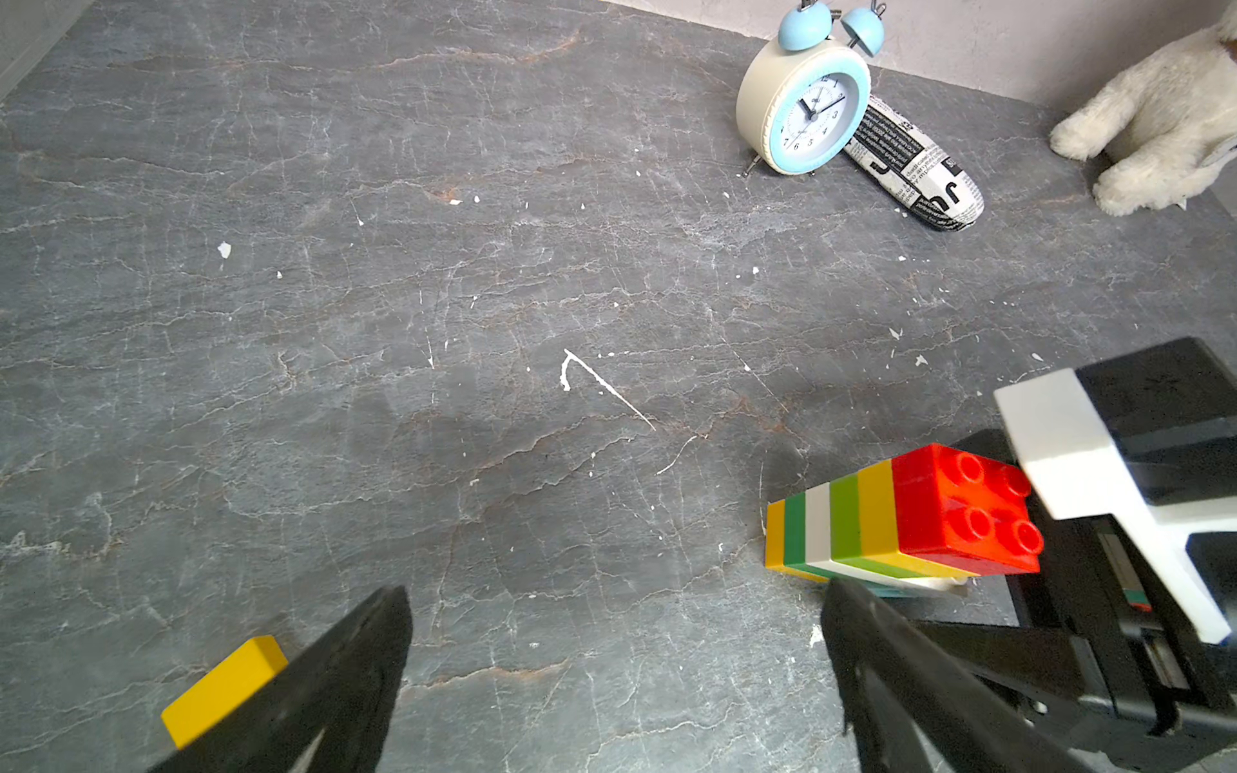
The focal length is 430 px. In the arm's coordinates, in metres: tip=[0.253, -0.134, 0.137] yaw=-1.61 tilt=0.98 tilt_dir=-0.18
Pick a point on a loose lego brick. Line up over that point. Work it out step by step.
Loose lego brick: pixel (223, 689)
Going straight down, the gripper lands at: (563, 619)
Offset right in the image ≈ -0.125 m
Offset up in the image ≈ -0.022 m
Image right, in the arm's axes = (cos(yaw), sin(yaw)) = (cos(-1.61), sin(-1.61)) = (-0.039, -0.999)
Image up, in the arm's axes = (-sin(yaw), cos(yaw)) = (0.999, -0.039)
Move = offset right × image right + offset up × image up = -0.125 × (-0.039, -0.999) + (-0.022) × (0.999, -0.039) = (-0.017, 0.126) m
New position = tip + move = (0.253, -0.134) + (-0.017, 0.126) = (0.236, -0.008) m
Length of the move = √((-0.017)² + 0.126²) = 0.127 m
Lined up already (within 0.02 m)? 0.127 ≥ 0.02, so no
